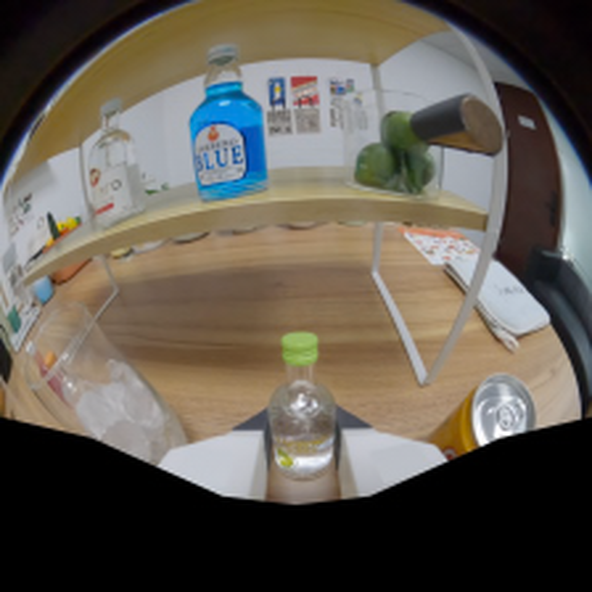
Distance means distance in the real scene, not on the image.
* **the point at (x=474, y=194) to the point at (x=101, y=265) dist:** 281.3 cm
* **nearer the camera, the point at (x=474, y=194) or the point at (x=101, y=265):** the point at (x=101, y=265)
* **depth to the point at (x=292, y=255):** 40.7 cm
